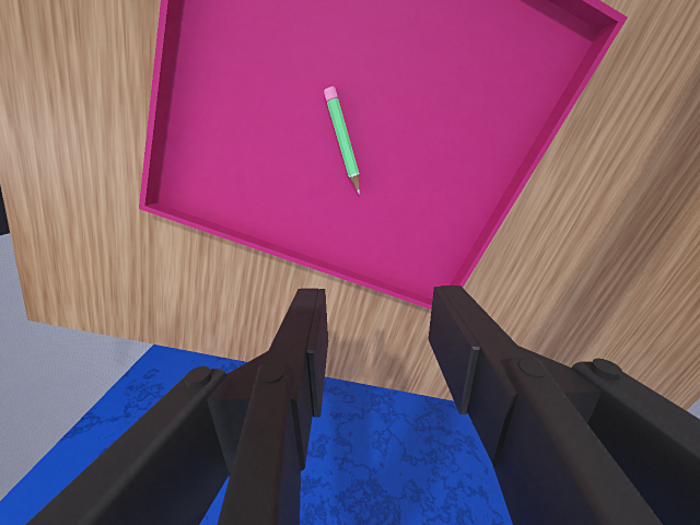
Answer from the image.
A straight line from the pencil at (x=342, y=136) to the tray at (x=407, y=115) would be fifty-seven millimetres long.
The pencil at (x=342, y=136) appears at a camera distance of two hundred twenty-six millimetres.
The camera sees the spot at pixel (x=189, y=334) at a depth of three hundred twelve millimetres.
Comparing the spot at pixel (x=336, y=427) with the tray at (x=407, y=115), the nearer to the camera is the tray at (x=407, y=115).
The distance between the camera and the spot at pixel (x=211, y=521) comes out to three hundred sixty-six millimetres.
